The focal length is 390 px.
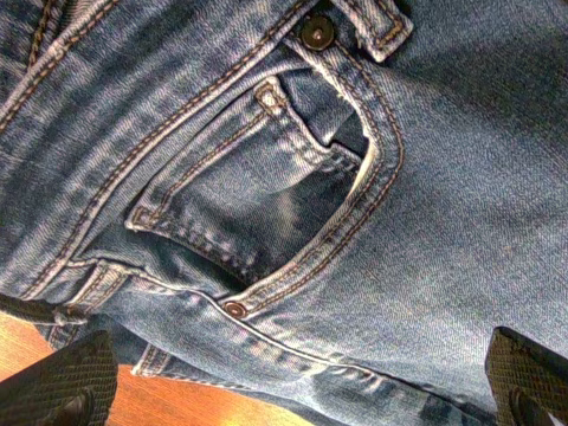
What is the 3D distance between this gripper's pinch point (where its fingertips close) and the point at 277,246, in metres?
0.106

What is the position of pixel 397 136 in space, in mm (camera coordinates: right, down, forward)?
(48, -33, 162)

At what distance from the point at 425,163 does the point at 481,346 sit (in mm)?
100

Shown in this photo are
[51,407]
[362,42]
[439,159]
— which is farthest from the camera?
[439,159]

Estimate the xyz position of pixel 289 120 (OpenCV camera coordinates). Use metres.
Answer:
(0.002, -0.040, 0.164)

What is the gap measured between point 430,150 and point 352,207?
0.142ft

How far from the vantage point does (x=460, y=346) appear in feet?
0.628

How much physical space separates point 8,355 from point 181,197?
16.9cm

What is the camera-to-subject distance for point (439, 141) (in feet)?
0.527

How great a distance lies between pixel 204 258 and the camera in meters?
0.203

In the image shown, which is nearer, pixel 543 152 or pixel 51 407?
pixel 51 407

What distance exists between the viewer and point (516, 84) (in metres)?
0.147

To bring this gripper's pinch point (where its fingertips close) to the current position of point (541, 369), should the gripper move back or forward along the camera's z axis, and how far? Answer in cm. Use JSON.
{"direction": "back", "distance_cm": 2.4}

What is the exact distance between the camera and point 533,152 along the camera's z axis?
0.154 m

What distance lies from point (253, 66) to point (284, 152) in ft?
0.124

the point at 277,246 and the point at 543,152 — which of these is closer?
the point at 543,152

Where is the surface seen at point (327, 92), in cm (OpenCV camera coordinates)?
(1.8, -4.9, 15.7)

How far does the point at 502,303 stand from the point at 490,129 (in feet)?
0.272

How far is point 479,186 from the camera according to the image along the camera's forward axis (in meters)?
0.166

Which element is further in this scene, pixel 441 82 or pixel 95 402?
pixel 441 82

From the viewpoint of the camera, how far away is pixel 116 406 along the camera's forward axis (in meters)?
0.288

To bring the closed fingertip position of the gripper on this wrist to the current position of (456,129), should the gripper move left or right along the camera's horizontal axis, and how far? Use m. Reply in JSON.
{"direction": "right", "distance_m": 0.068}

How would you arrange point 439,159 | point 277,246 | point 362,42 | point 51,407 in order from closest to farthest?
1. point 51,407
2. point 362,42
3. point 439,159
4. point 277,246

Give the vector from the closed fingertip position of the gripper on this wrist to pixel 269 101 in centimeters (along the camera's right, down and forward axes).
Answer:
(-1.0, -8.1, 6.6)

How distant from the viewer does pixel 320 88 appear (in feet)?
0.515

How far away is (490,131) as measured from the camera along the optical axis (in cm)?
15.4
